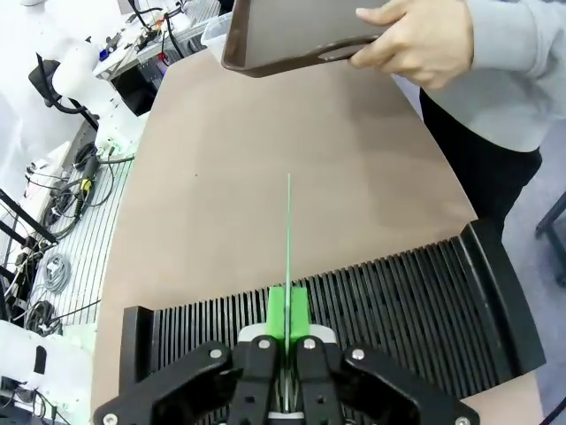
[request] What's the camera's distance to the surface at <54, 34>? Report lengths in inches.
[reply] The camera is 25.3 inches from the surface at <54, 34>.
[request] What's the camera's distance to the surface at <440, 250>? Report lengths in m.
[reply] Roughly 0.334 metres from the viewpoint.
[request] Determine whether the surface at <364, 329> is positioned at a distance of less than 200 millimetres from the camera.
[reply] Nope.
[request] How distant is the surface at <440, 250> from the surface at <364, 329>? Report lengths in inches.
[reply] Approximately 5.0 inches.
